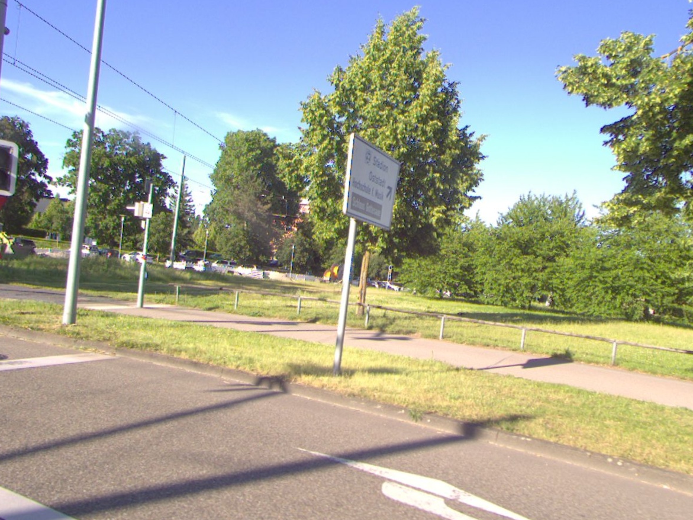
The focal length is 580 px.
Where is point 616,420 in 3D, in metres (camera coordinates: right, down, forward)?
(3.80, 2.17, 7.82)

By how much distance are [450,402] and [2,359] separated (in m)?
5.90

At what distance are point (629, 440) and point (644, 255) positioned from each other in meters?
34.5

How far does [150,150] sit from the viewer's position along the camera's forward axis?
79191 millimetres

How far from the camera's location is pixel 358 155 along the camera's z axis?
28.2 feet

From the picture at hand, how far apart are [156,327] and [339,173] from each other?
34.6 feet

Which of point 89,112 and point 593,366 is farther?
point 593,366

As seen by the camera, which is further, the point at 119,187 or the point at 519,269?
the point at 119,187

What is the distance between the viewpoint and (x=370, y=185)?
9.02 meters

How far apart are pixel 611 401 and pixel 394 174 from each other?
16.9ft

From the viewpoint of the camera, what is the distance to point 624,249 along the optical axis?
38523mm

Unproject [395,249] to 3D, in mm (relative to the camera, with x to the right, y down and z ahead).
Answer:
(1747, -343, 20235)

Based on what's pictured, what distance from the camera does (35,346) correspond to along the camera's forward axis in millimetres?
9133

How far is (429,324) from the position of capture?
66.2 feet

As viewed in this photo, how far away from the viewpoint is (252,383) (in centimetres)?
799

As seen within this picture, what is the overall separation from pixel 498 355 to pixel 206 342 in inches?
277

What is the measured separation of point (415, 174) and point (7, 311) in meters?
11.5

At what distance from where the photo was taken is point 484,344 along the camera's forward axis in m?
15.4

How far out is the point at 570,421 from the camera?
769 cm

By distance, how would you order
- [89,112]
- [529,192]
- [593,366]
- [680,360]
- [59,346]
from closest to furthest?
[59,346] → [89,112] → [593,366] → [680,360] → [529,192]

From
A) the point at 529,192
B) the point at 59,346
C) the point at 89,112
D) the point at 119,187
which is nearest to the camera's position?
the point at 59,346

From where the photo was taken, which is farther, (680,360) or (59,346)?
(680,360)

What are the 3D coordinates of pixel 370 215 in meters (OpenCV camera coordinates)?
(0.39, -0.66, 9.06)
